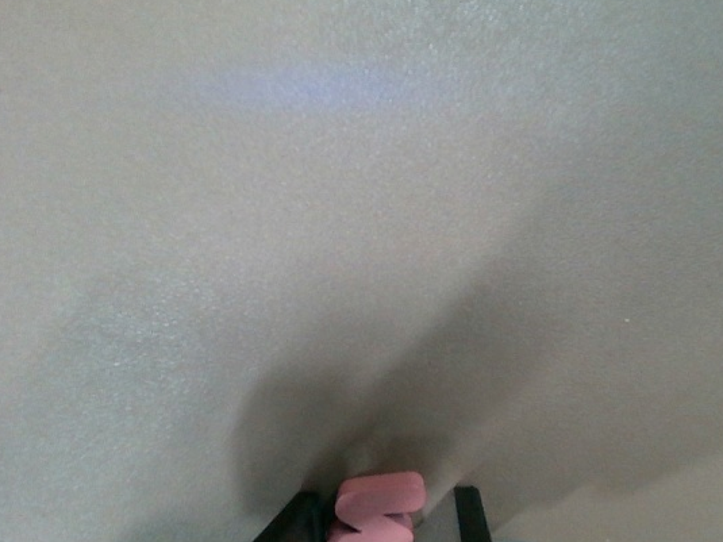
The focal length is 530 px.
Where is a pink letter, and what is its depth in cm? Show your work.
Pixel: (375, 530)
Opposite edges: (335, 511), (412, 535)
Size in the image = √((412 - 335)² + (535 - 511)²) = 81 px
Actual size ≈ 2.3 cm
Depth = focal length · actual size / size in the image = 530 · 2.3 / 81 = 15.0 cm
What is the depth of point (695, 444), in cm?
15.5
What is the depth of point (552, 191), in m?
0.133
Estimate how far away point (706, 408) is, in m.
0.152
